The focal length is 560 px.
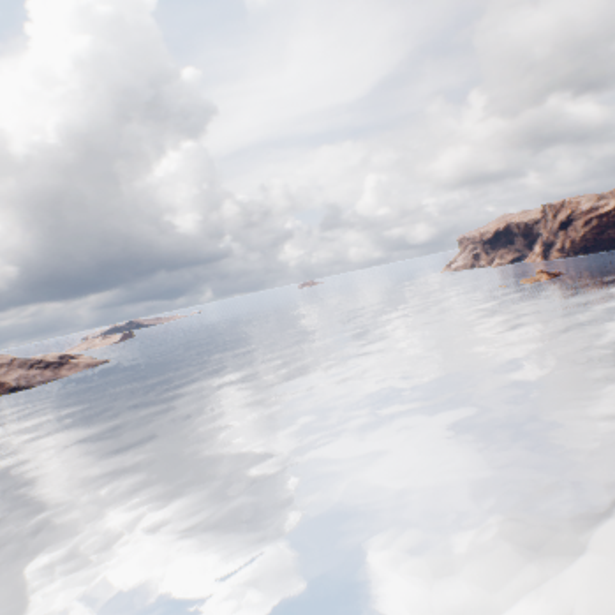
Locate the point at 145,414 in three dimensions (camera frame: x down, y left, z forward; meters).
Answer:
(12.70, 18.80, 65.53)

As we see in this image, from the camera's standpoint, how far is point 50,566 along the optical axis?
3022cm

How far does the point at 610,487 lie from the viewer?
25.1 meters

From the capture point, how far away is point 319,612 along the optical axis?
20.9 metres

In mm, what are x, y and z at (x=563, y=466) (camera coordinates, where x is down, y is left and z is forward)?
(8179, -13059, 28385)

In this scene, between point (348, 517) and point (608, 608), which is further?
point (348, 517)

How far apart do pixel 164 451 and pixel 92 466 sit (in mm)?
6533

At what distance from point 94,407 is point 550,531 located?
68.3 m

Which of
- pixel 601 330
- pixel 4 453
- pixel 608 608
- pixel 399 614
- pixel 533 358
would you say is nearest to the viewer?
pixel 608 608

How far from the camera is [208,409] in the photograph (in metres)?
60.7

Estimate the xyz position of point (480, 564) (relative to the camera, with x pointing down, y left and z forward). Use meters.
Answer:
(10.08, -6.74, 21.60)

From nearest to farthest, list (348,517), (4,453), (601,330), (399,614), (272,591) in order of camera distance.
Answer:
1. (399,614)
2. (272,591)
3. (348,517)
4. (601,330)
5. (4,453)

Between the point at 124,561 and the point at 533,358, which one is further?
the point at 533,358

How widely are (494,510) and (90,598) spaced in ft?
62.3

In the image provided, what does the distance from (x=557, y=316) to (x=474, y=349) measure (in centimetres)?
1574

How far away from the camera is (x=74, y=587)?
1069 inches

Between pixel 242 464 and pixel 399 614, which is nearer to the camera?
pixel 399 614

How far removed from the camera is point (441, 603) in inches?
779

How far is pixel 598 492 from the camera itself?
81.8 ft

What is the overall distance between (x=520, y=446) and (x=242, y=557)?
16797 mm

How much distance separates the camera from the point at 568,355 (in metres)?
50.0

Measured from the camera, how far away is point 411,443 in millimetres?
36646

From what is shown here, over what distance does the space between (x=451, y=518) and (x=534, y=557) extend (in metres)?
4.81
